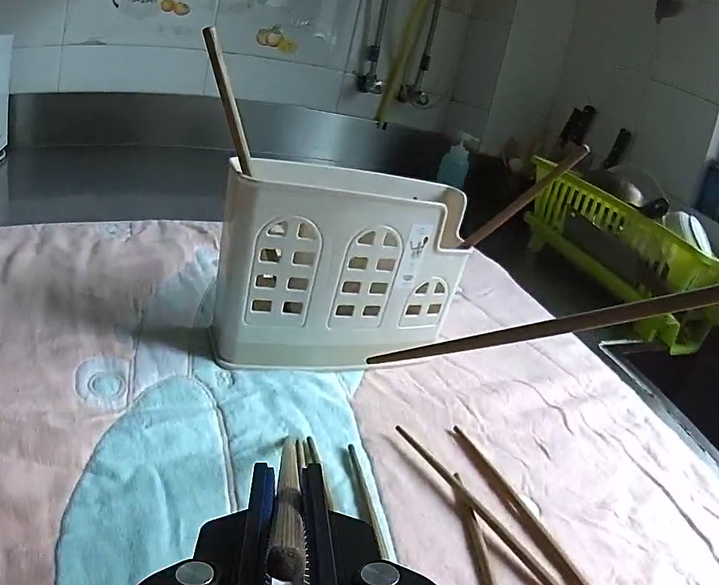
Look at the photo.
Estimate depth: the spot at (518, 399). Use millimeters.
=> 410 mm
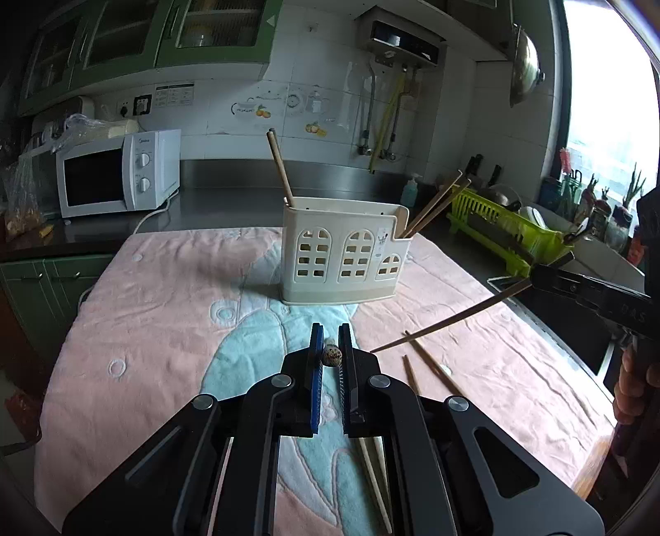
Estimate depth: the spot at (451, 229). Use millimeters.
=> 905 mm
